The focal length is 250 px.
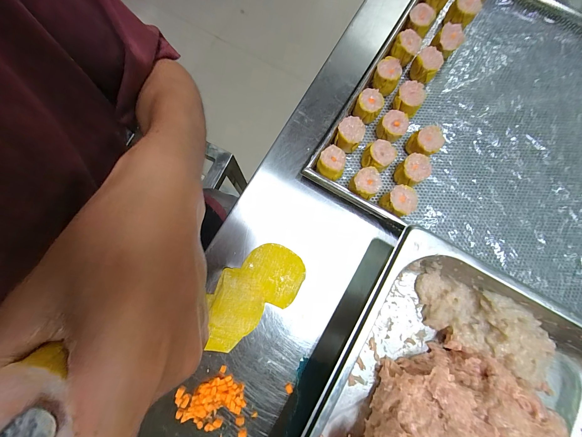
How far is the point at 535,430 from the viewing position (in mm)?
229

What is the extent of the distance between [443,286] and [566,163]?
0.830ft

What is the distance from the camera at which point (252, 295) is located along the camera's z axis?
0.308m

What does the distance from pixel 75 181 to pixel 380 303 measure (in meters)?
0.313

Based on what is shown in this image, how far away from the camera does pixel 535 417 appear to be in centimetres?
23.9

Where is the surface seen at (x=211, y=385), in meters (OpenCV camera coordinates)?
(-0.091, 0.191, 0.288)

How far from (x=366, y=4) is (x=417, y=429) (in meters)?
0.570

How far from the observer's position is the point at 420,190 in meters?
0.339

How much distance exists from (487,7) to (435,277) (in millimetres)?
427

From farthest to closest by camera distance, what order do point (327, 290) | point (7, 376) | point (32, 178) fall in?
point (327, 290) → point (32, 178) → point (7, 376)

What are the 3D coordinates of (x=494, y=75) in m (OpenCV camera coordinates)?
(0.298, -0.209, 0.368)

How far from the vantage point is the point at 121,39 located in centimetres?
21.3

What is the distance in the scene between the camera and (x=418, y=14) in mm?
356

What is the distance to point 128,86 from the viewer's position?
0.813 ft

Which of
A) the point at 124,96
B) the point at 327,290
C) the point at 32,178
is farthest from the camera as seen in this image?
the point at 327,290

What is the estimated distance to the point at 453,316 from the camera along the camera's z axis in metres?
0.297

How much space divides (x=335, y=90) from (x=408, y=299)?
0.999 ft

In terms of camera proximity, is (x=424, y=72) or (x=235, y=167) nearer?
(x=424, y=72)

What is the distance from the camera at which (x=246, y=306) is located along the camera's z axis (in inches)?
12.03

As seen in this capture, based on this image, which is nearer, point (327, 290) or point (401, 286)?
point (401, 286)

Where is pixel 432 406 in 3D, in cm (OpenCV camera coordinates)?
(13.7, 18.2, 24.4)

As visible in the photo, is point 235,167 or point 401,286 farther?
point 235,167

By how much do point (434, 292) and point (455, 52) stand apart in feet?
1.146
